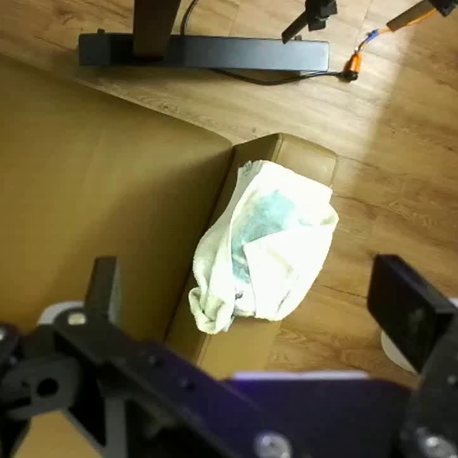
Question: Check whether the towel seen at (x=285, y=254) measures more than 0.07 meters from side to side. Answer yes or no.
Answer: Yes.

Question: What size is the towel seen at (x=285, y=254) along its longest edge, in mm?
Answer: Roughly 257 millimeters at its longest.

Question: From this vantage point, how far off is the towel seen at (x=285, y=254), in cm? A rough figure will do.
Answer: 65 centimeters from the camera.

